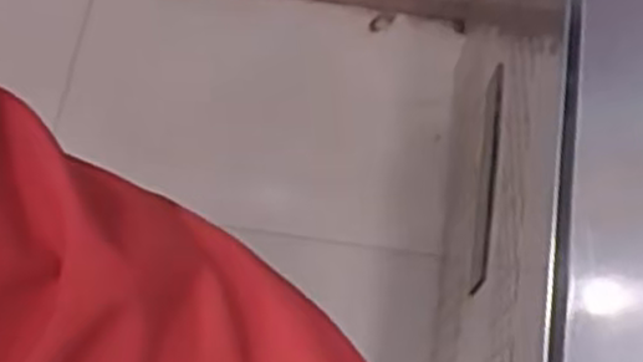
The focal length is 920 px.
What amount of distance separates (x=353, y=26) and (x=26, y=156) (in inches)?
42.15

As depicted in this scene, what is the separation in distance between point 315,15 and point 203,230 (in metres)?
1.015

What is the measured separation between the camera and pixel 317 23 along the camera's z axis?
130.3 cm

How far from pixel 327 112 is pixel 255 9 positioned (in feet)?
0.615

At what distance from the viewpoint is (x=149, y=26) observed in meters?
1.301

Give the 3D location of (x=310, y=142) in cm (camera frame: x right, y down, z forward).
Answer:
(-1.5, -5.3, 126.7)

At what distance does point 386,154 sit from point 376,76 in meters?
0.114

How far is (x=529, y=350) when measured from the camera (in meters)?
0.556

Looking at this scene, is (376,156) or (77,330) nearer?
(77,330)

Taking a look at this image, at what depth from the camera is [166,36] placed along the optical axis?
1297mm

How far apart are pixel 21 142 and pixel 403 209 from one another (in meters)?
0.975

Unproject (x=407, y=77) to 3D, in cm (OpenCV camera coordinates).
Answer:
(11.9, -14.3, 126.4)

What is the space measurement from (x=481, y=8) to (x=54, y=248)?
1049mm

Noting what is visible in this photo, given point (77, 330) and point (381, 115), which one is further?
point (381, 115)

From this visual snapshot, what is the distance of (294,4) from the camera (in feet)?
4.277

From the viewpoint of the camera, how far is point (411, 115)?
125.0cm

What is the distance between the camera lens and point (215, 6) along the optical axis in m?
1.311

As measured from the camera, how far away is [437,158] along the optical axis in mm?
1237

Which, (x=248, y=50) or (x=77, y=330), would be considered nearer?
(x=77, y=330)

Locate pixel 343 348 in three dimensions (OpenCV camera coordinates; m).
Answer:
(0.008, 0.056, 0.314)

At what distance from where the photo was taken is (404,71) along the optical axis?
126.7cm
